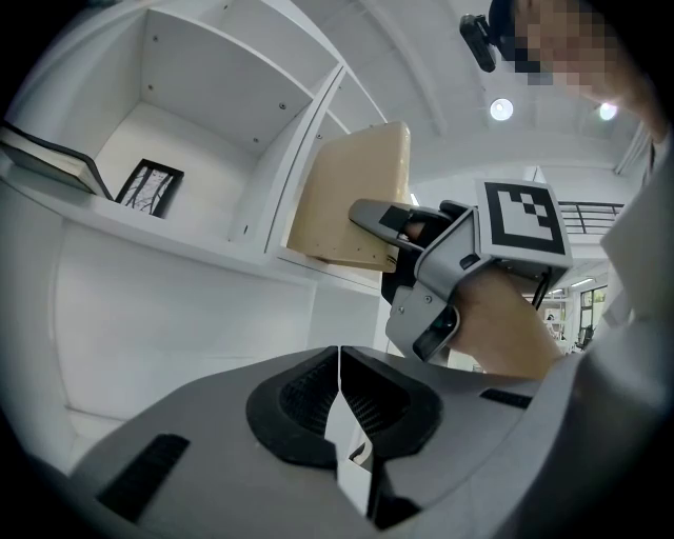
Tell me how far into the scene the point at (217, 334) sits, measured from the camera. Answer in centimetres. 31.1
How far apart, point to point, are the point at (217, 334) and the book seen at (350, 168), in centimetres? 43.8
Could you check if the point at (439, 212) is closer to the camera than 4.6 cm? no
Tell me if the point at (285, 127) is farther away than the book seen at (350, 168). yes
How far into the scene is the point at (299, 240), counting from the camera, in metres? 0.227
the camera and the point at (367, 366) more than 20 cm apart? no
